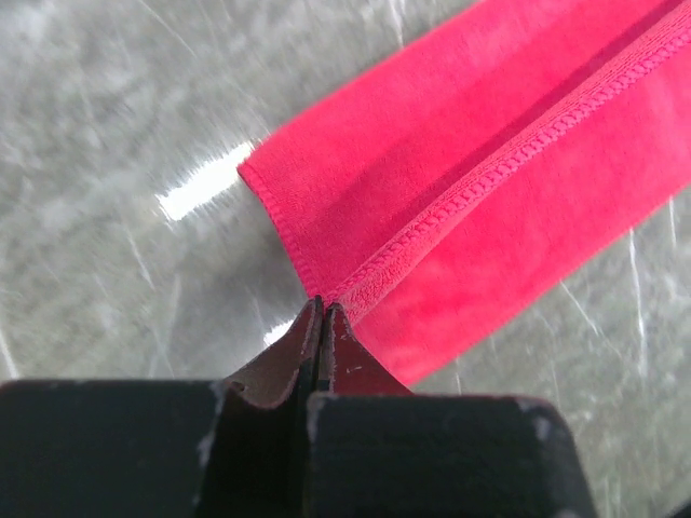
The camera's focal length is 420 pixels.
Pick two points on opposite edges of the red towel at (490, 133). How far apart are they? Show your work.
True size ~ 15.7 cm
Endpoints: (426, 36), (577, 265)
Size in pixels = sqrt((577 - 426)**2 + (265 - 36)**2) = 274 px
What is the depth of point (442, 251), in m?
0.23
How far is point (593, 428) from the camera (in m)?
0.28
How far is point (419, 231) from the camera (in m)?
0.17
